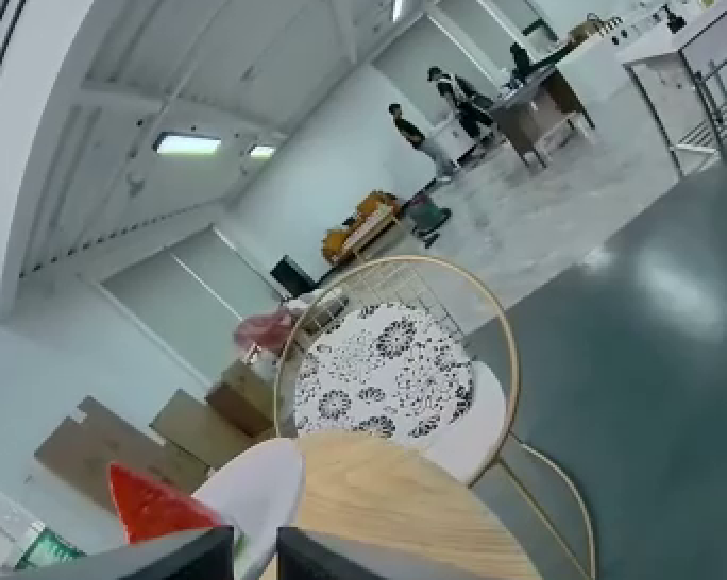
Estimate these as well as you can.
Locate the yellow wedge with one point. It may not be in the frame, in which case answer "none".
none
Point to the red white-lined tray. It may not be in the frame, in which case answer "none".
none
